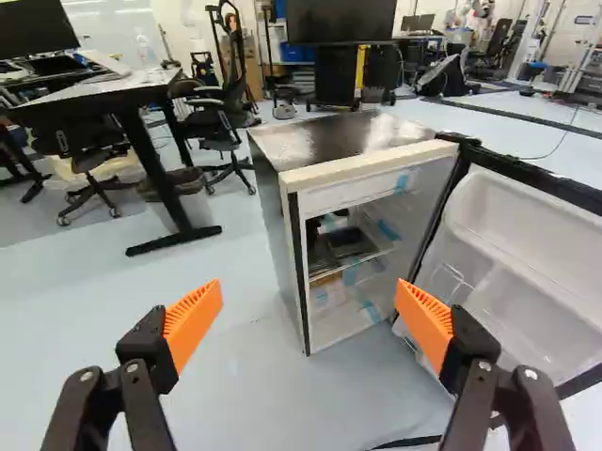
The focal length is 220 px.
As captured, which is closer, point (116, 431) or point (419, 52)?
point (116, 431)

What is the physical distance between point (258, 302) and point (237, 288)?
146mm

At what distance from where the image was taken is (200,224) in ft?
4.950

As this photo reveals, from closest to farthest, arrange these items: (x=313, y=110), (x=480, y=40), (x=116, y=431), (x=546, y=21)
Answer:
(x=116, y=431), (x=313, y=110), (x=546, y=21), (x=480, y=40)

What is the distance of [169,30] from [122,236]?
3.523 metres

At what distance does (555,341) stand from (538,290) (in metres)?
0.122

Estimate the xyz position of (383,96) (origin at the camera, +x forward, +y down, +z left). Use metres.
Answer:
(4.052, -2.523, -1.317)

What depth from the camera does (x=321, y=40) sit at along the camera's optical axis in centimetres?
302.3

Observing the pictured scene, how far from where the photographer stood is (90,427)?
8.7cm

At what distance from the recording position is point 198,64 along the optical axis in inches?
105.31

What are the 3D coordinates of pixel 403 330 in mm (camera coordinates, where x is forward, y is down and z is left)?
(901, 382, -375)

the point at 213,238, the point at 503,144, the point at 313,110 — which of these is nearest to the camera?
the point at 213,238

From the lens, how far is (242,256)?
135.9cm

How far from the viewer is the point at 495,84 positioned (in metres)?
5.426

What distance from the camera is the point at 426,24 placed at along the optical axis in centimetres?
520.2

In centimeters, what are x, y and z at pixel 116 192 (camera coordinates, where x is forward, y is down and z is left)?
(202.5, -39.5, 177.4)

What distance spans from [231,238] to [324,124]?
3.469ft

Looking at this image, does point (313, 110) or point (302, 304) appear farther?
point (313, 110)

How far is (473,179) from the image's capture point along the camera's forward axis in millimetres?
506

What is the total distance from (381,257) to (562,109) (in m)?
5.633

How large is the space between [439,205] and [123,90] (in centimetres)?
101.2

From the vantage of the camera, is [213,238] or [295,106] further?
[295,106]

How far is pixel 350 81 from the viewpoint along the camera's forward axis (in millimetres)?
3676
